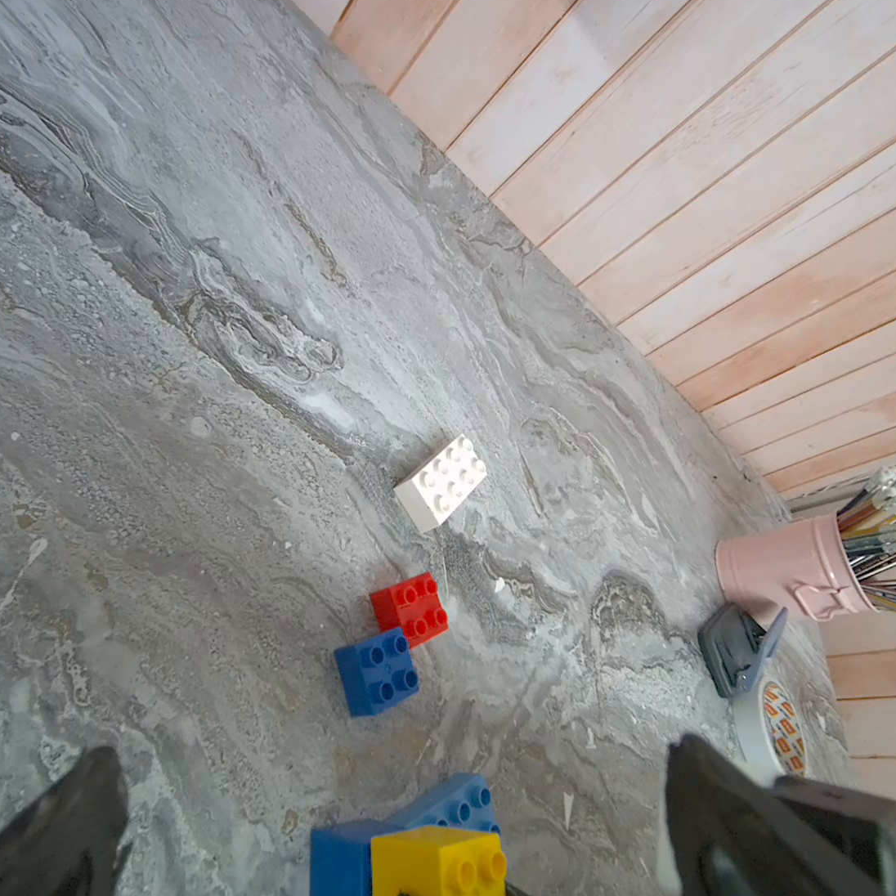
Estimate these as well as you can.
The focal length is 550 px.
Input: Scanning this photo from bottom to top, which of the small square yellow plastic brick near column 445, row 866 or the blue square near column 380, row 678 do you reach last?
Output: The blue square.
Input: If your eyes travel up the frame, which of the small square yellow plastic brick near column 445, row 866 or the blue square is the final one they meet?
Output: The blue square.
